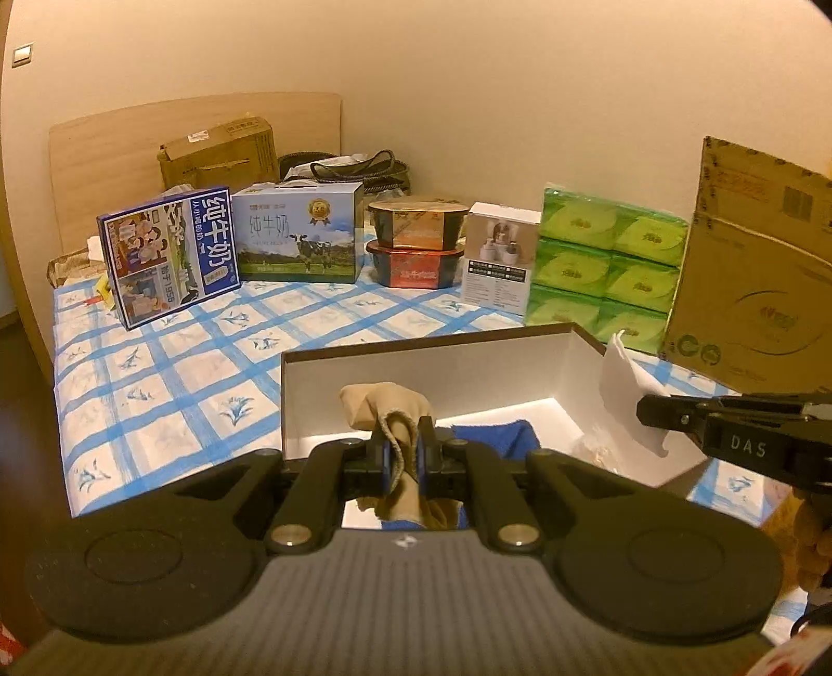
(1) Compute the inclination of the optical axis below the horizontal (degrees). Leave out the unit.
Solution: 30
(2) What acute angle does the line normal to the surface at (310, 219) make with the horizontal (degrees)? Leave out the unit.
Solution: 3
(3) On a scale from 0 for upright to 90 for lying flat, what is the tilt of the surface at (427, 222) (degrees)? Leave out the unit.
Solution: 4
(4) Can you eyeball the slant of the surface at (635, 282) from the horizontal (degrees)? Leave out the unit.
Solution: 84
